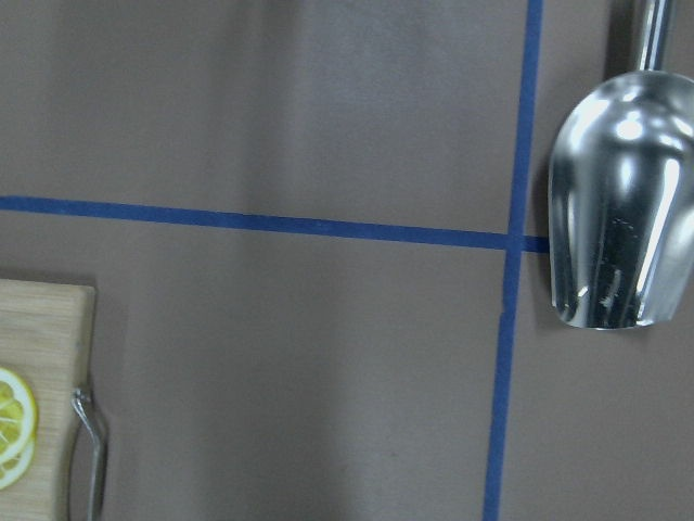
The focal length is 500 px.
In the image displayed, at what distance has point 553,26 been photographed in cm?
31.6

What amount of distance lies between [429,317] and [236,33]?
219 mm

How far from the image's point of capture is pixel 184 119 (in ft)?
1.055

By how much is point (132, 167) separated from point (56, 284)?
0.087 metres

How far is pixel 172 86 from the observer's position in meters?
0.322

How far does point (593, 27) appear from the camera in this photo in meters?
0.315

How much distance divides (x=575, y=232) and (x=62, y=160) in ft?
1.057

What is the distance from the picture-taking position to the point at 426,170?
316 mm

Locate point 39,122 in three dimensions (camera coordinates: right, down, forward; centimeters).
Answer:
(-20.0, -8.9, 32.4)

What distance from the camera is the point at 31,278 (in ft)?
1.056

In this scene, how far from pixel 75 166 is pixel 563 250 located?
308 mm

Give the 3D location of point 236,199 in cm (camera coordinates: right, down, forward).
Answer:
(-7.1, -3.8, 32.0)

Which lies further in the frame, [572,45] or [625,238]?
[572,45]

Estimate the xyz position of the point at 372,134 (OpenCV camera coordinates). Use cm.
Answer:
(1.5, -7.9, 31.8)

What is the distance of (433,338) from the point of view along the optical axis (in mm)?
314

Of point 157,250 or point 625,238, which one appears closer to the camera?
point 625,238

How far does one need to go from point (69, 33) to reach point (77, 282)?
0.163 m

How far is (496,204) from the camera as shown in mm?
315

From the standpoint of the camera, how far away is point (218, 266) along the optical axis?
0.319 meters

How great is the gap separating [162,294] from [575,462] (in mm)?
279
